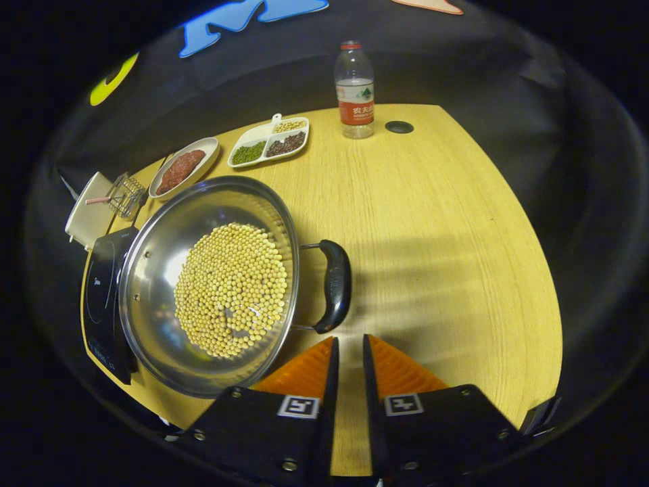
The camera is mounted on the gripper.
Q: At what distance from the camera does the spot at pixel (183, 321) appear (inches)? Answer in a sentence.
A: Its depth is about 8.9 inches.
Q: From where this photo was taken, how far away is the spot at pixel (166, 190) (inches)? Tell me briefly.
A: 14.7 inches, roughly.
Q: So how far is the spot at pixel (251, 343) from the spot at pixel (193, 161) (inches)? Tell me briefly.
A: Best guess: 18.1 inches.
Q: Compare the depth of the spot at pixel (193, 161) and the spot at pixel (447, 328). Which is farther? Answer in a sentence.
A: The spot at pixel (193, 161) is the farther one.
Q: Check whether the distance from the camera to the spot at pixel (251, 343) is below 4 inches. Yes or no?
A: No.
